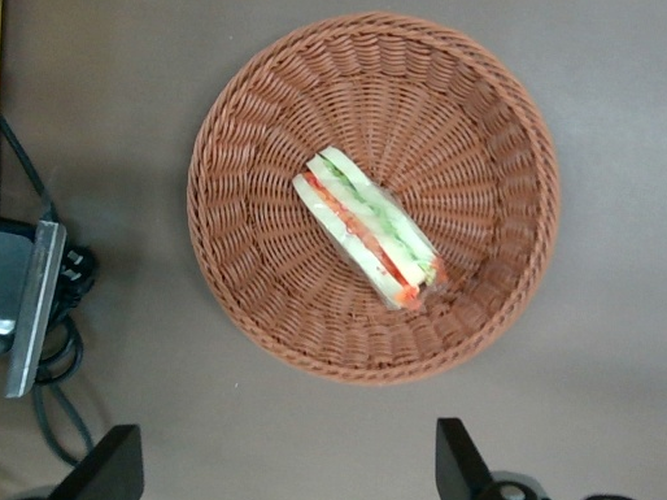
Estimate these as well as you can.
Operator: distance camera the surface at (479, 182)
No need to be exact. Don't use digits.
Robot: four hundred thirty millimetres
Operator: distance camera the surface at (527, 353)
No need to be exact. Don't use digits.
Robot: four hundred seventy-two millimetres
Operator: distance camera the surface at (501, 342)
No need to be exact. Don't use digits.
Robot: four hundred seventy-one millimetres
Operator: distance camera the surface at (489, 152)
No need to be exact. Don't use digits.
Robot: four hundred twenty-six millimetres
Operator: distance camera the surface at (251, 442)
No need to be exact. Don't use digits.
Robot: five hundred eleven millimetres
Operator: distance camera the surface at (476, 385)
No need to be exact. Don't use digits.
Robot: four hundred eighty-two millimetres
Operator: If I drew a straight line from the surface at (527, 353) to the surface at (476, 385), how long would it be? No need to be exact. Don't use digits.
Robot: fifty-seven millimetres
